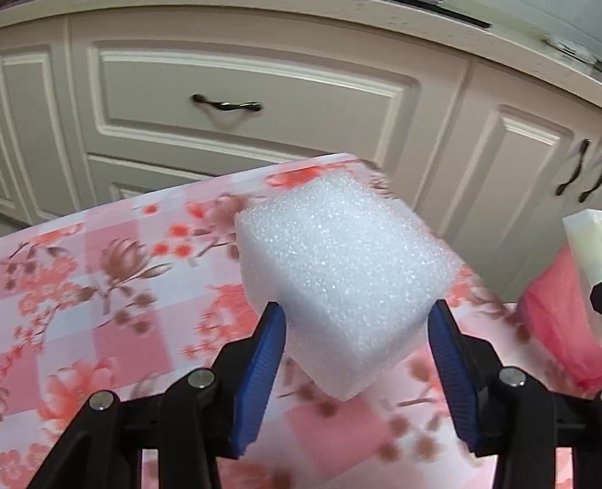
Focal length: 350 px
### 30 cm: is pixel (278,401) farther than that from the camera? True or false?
false

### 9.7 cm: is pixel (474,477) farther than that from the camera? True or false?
true

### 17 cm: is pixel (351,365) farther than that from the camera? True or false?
false

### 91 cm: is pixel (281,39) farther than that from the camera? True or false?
false

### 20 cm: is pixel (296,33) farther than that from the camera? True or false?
true

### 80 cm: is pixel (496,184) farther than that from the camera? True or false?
false

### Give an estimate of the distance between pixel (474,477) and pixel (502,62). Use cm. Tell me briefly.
My estimate is 50.0 cm.

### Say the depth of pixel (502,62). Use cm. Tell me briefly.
39.2 cm, roughly.

